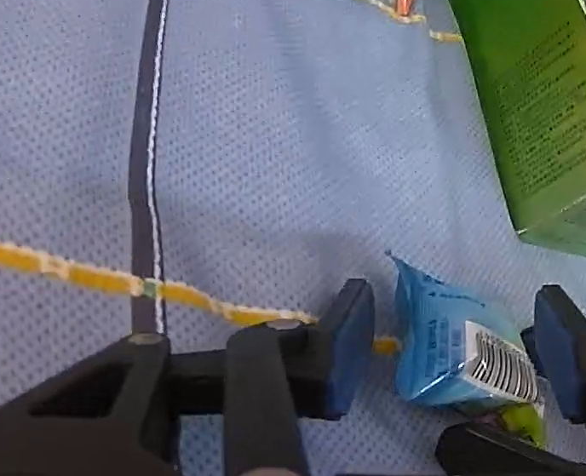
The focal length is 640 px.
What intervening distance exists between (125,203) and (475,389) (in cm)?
9.4

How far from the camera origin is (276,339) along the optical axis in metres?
0.104

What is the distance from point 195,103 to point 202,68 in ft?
0.046

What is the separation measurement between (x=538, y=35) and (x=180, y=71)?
0.529 ft

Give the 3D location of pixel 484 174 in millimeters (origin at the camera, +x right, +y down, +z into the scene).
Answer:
(76, -25, 243)

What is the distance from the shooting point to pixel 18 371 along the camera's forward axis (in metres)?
0.109

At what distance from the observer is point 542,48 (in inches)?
9.61

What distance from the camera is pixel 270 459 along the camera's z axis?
0.234 ft

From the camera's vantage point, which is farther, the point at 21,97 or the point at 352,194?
the point at 352,194

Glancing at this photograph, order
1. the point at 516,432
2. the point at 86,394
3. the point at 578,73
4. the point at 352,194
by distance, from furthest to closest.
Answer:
the point at 578,73
the point at 352,194
the point at 516,432
the point at 86,394

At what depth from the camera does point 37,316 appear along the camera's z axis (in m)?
0.116

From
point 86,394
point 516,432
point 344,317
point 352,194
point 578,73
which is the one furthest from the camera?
point 578,73

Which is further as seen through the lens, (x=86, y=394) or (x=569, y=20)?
(x=569, y=20)

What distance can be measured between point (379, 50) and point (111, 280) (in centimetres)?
15.3

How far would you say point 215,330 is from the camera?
5.56 inches

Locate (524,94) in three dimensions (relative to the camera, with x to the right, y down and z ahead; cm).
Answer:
(9.7, -6.0, 25.0)

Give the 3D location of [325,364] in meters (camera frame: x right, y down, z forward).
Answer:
(0.005, 0.021, 0.105)

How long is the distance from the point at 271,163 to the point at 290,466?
0.387 ft

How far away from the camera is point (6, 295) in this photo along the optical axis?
114mm

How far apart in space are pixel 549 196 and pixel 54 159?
0.592 feet

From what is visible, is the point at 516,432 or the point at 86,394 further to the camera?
the point at 516,432

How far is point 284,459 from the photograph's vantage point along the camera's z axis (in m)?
0.071

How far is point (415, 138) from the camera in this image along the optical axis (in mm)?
226
